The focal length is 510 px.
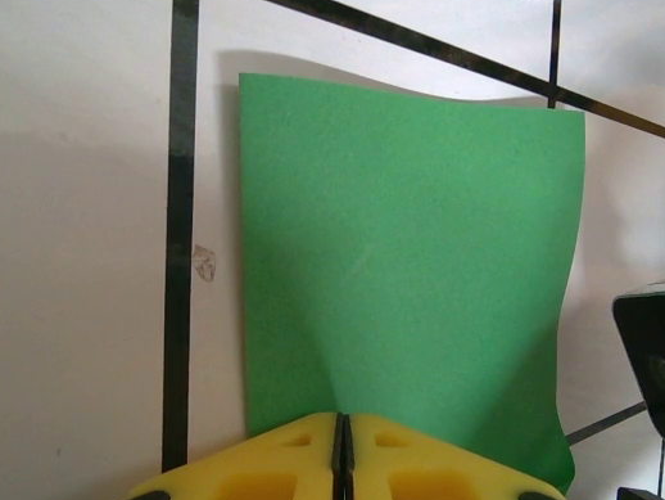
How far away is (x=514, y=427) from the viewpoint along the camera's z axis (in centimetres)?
13.5

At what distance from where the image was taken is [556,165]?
13.7cm

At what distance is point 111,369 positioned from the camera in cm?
7.1

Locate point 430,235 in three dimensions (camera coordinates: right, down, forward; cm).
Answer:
(2.1, -0.3, 11.0)

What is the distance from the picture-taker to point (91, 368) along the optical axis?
69mm

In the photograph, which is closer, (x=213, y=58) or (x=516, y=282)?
(x=213, y=58)

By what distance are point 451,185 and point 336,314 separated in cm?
4.0

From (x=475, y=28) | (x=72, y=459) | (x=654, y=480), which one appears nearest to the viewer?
(x=72, y=459)

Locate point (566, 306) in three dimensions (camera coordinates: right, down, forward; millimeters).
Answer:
(68, 16, 146)

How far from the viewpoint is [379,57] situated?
9.6 cm

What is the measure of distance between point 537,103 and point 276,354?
94 mm

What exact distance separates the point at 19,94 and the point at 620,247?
169mm

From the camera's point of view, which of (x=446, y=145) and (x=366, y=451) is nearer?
(x=366, y=451)

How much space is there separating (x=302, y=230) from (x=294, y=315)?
1.5 cm

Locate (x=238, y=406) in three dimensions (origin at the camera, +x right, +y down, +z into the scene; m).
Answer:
(-0.015, 0.026, 0.083)

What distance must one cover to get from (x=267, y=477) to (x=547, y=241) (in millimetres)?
101

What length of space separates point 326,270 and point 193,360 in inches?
1.12

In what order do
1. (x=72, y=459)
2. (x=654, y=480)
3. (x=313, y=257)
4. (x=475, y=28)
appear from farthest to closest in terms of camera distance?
(x=654, y=480) → (x=475, y=28) → (x=313, y=257) → (x=72, y=459)

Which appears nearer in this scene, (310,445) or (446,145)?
(310,445)

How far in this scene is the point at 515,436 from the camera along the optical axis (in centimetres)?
13.6

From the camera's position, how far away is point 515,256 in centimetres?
12.9

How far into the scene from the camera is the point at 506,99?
122mm

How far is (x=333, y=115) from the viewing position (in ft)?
0.298
